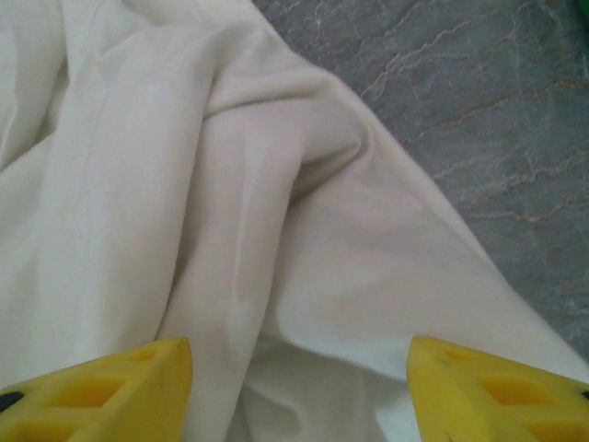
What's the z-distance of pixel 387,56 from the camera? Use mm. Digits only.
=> 152
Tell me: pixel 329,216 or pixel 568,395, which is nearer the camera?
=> pixel 568,395
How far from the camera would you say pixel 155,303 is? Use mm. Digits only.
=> 106
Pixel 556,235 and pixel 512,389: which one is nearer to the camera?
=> pixel 512,389
